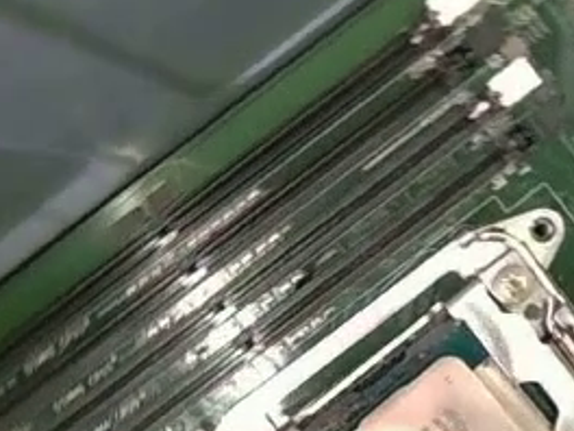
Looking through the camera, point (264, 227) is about one hundred ninety-two millimetres away.
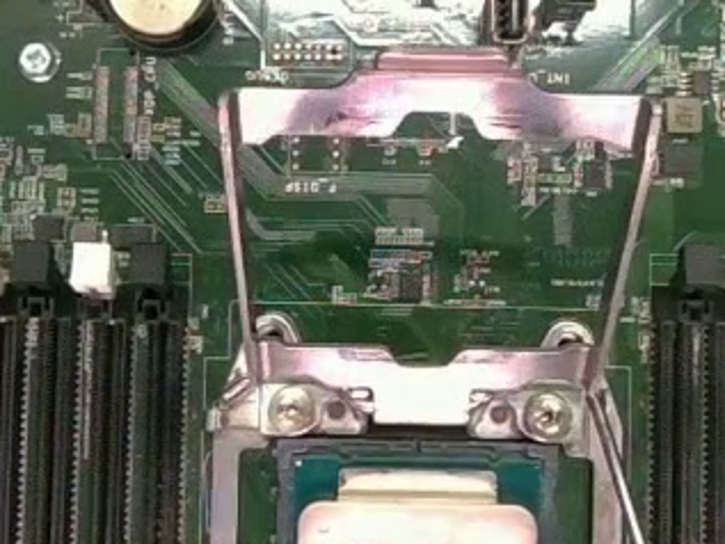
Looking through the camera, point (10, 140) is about one hundred seventy-three millimetres away.
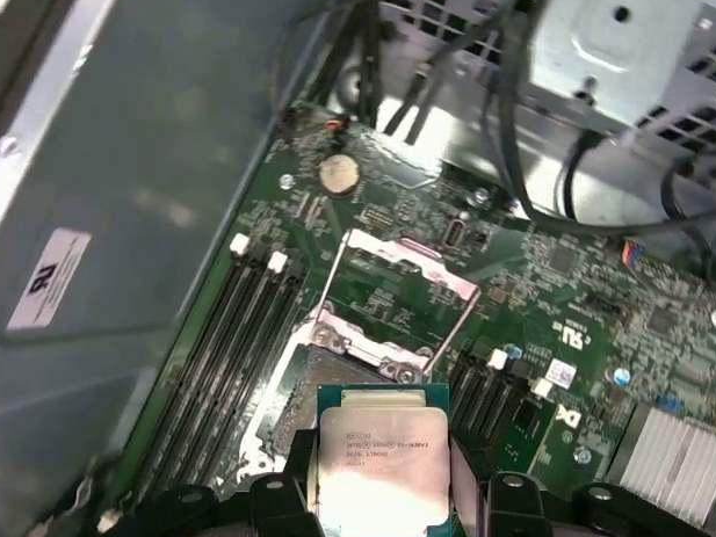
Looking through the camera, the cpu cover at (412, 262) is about two hundred thirty-four millimetres away.
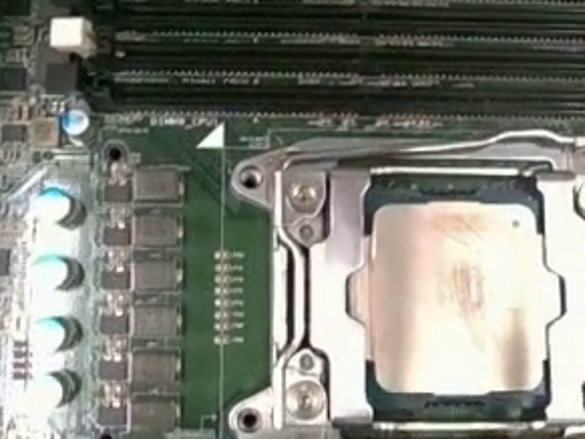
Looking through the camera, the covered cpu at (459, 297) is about one hundred eighty-two millimetres away.
